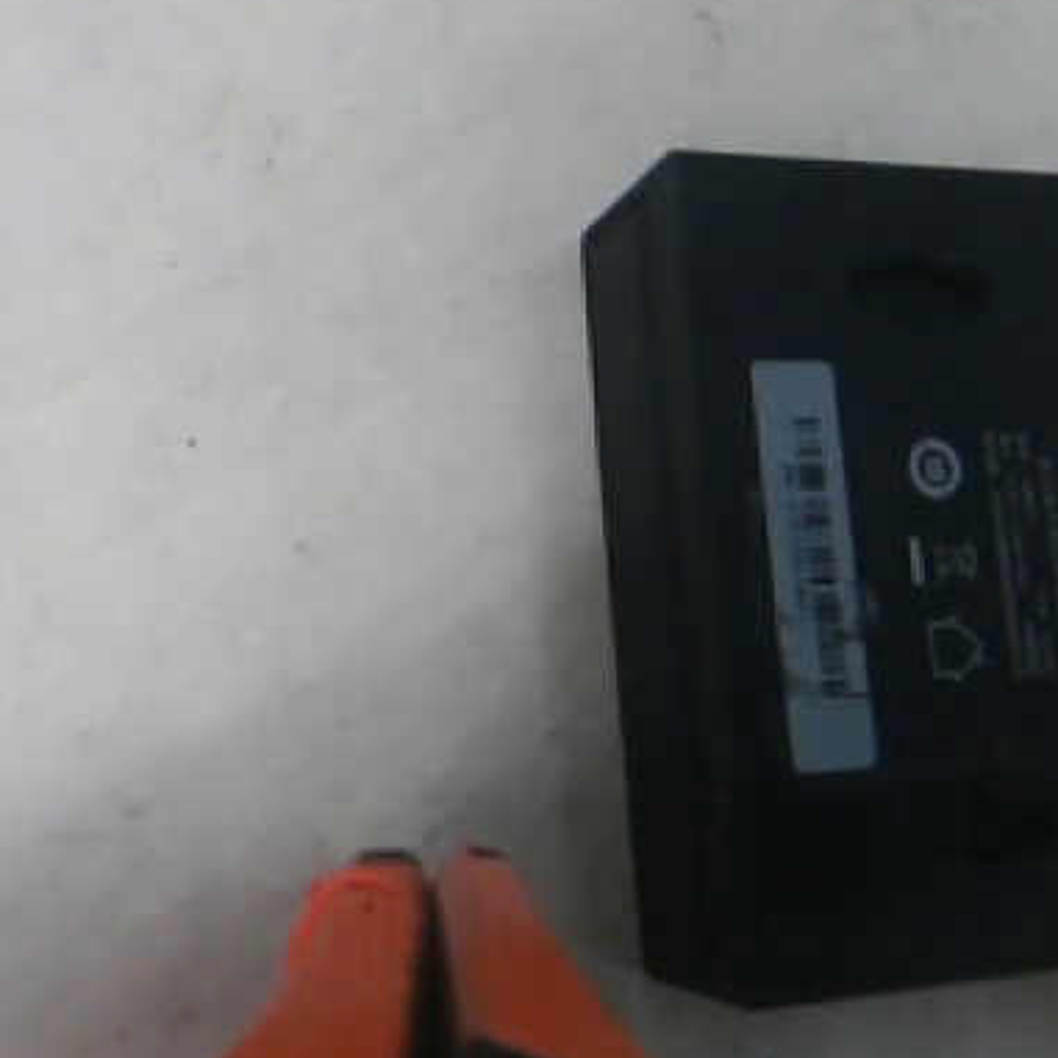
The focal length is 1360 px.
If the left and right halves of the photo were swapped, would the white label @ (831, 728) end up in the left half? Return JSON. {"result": "yes"}
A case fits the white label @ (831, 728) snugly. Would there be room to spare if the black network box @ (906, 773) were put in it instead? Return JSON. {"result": "no"}
